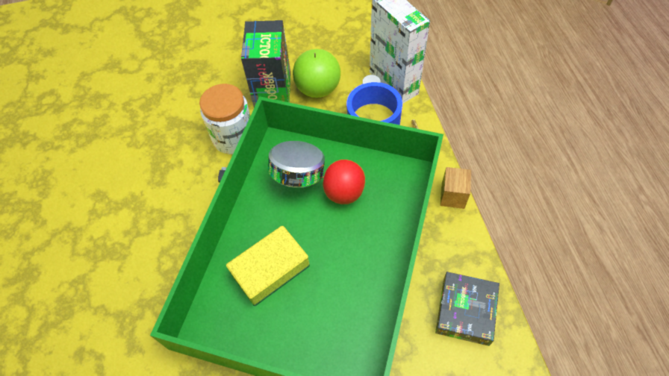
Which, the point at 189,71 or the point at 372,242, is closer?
the point at 372,242

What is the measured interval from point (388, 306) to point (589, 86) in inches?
63.01

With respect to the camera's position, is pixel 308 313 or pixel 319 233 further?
pixel 319 233

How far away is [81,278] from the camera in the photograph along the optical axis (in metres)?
0.781

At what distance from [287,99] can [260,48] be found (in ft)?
0.358

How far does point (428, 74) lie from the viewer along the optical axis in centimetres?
202.0

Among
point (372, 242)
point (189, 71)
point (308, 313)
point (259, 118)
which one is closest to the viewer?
point (308, 313)

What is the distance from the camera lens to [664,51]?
2.039 meters

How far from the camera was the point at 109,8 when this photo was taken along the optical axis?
108.0cm

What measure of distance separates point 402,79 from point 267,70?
224mm

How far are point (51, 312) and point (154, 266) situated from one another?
0.154m

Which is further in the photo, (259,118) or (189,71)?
(189,71)

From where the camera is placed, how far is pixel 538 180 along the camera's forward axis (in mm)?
1767

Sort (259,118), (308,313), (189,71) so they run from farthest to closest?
(189,71) → (259,118) → (308,313)

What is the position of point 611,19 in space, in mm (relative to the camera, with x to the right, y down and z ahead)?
(1126, -685, 2134)

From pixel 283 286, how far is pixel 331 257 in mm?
83

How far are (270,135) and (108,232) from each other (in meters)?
0.302

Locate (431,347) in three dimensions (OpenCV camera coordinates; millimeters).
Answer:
(131, 217, 712)

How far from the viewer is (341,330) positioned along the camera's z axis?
725mm

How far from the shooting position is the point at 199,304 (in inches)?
29.57

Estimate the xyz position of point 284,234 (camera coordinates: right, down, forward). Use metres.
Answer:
(-0.073, 0.068, 0.761)

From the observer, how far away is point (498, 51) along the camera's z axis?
6.791 ft

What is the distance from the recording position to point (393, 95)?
2.896 feet
